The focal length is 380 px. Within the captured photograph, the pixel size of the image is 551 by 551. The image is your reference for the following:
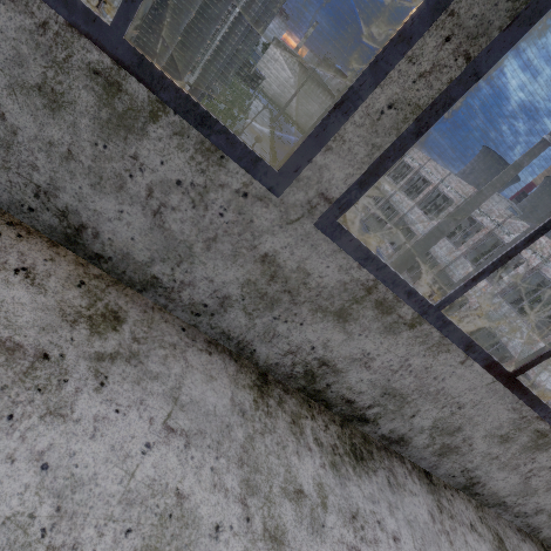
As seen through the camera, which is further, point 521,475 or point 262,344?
point 521,475

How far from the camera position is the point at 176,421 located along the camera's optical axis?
1434mm

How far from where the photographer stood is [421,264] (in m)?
43.6

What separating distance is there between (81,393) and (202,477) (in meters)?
0.53

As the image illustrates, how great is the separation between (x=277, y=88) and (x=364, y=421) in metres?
75.2

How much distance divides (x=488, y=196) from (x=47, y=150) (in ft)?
32.4

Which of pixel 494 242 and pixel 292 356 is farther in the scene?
pixel 494 242

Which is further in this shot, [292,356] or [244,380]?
[292,356]

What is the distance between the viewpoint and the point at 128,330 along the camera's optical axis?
1592mm

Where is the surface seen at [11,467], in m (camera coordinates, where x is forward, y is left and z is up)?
(0.97, 0.71, -0.51)

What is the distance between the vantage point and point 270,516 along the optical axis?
143cm

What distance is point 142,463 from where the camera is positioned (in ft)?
4.01

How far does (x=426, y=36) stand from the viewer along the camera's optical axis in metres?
1.31

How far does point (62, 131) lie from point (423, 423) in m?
2.44

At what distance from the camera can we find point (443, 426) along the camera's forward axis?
2339mm

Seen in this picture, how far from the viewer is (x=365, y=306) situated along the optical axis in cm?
186

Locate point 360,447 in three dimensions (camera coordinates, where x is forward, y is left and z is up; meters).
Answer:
(2.21, -0.51, -1.03)

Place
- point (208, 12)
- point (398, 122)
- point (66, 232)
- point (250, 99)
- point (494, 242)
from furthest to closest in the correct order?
point (250, 99), point (494, 242), point (208, 12), point (66, 232), point (398, 122)

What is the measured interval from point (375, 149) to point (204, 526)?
150 cm

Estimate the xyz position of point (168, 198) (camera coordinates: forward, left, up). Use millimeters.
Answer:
(1570, 448, 317)

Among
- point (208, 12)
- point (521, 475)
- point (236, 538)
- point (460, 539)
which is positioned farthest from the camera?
point (208, 12)

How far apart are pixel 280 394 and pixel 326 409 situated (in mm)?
384

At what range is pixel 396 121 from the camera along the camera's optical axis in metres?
1.44
